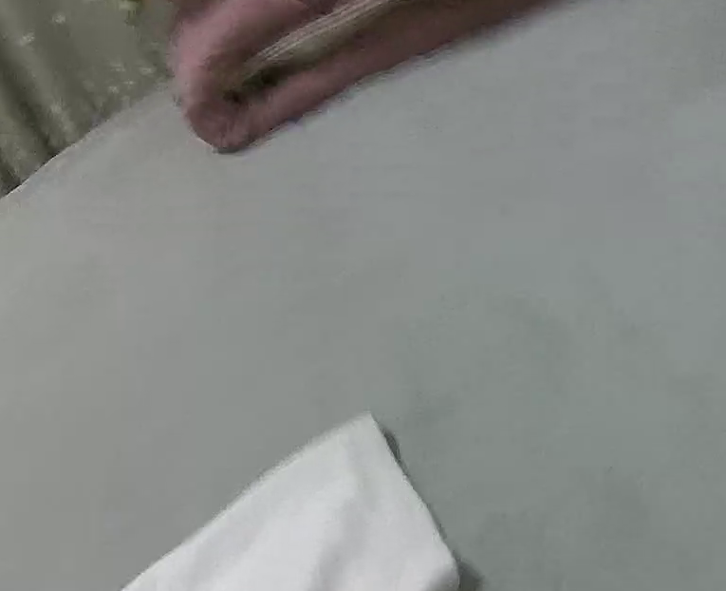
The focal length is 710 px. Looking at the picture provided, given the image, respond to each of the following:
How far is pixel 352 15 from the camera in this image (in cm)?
59.0

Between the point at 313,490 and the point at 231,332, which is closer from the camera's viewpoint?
the point at 313,490

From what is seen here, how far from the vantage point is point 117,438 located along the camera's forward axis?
1.094ft

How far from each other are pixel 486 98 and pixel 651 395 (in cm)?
30.1

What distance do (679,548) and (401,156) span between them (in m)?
0.320

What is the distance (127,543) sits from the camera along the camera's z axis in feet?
0.879

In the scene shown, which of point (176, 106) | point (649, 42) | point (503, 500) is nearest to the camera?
point (503, 500)

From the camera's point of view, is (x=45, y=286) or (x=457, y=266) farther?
(x=45, y=286)

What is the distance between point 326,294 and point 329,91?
0.323 metres

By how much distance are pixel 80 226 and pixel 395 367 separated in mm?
533

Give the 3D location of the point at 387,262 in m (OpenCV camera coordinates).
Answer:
(0.011, -0.016, 0.338)

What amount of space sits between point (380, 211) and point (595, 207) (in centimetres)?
12.9

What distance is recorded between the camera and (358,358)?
11.35 inches

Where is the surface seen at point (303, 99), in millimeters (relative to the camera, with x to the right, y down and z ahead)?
(-57, -174, 608)

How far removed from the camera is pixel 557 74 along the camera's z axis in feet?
1.447

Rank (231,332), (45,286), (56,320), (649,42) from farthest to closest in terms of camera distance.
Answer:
1. (45,286)
2. (56,320)
3. (649,42)
4. (231,332)

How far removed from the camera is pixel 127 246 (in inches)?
21.97

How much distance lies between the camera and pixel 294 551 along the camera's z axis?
22.1cm

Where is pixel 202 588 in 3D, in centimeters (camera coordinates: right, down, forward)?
(-6.0, 9.8, 22.8)

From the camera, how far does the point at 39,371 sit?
45.3 centimetres

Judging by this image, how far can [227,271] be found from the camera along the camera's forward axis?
420 mm

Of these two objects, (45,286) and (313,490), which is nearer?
(313,490)

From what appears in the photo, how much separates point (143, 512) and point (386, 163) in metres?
0.253
